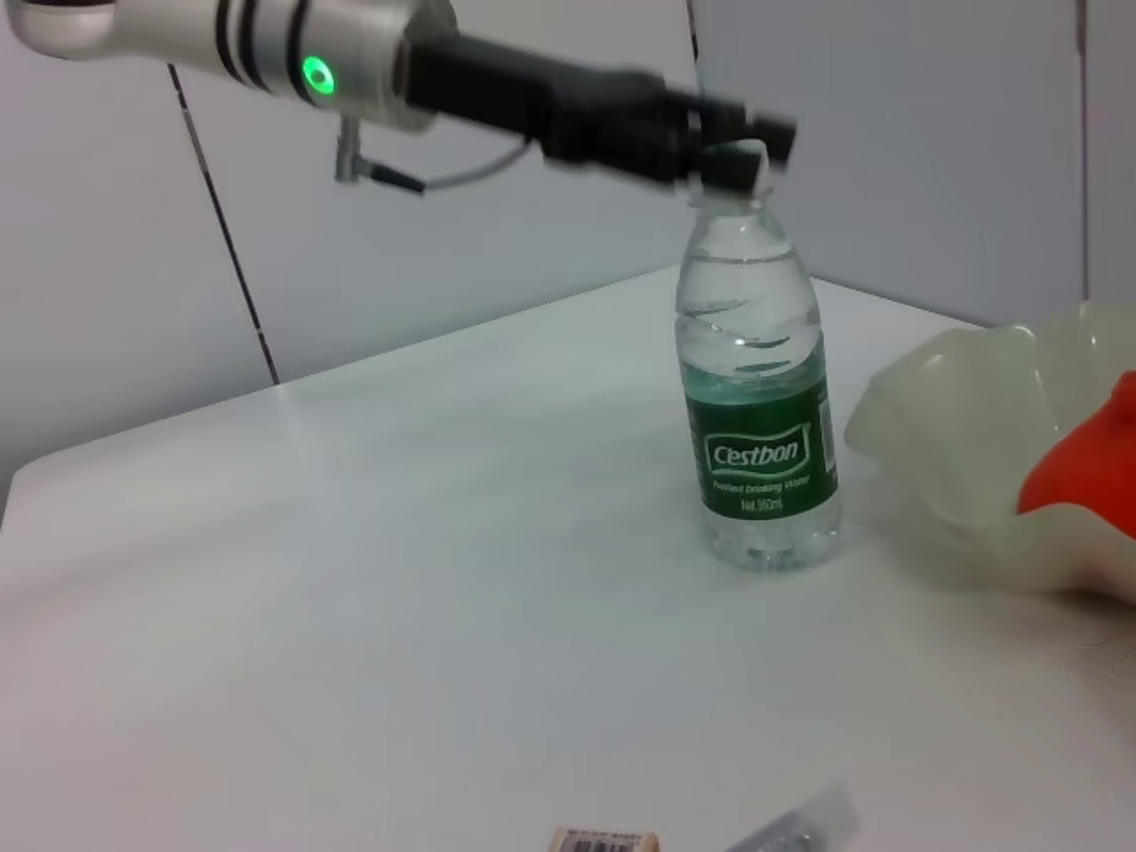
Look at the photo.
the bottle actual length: 16 centimeters
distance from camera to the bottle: 42 centimeters
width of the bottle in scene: 6 centimeters
